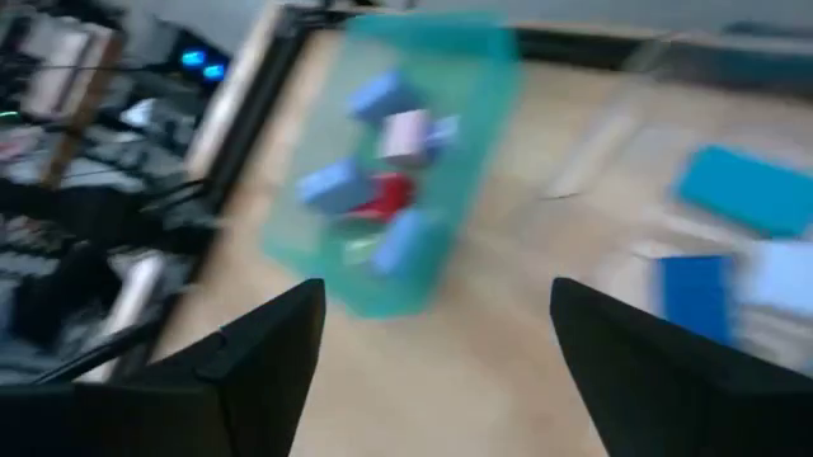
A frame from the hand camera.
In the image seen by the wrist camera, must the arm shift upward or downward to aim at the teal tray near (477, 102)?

up

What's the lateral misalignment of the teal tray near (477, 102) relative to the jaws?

43 millimetres right

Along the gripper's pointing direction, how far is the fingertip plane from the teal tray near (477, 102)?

228 millimetres

